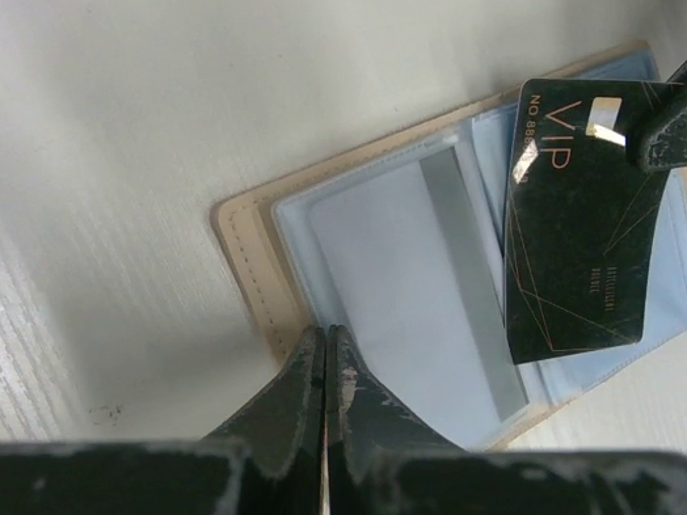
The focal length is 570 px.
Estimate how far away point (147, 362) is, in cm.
13.8
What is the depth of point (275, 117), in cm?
14.6
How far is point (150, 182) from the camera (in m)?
0.14
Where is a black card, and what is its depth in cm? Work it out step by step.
Pixel: (581, 194)
Edge pixels: (581, 352), (589, 81)
Size in pixels = √((589 - 581)² + (352 - 81)²) = 271 px
Physical size ≈ 8.2 cm
Depth = focal length × physical size / size in pixels = 570 × 8.2 / 271 = 17.2 cm
